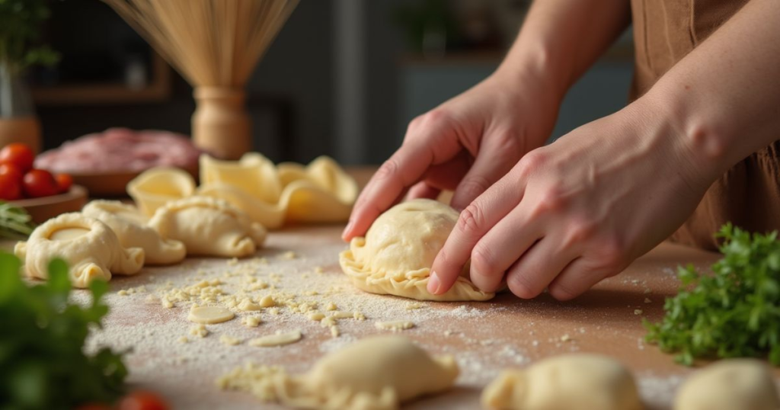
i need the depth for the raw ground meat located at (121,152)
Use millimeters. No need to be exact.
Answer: 1123 millimeters
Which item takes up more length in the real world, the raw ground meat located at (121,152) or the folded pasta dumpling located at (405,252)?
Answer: The raw ground meat
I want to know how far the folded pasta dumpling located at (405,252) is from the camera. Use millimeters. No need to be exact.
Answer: 738 millimeters
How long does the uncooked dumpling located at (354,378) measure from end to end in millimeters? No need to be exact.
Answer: 116 millimeters
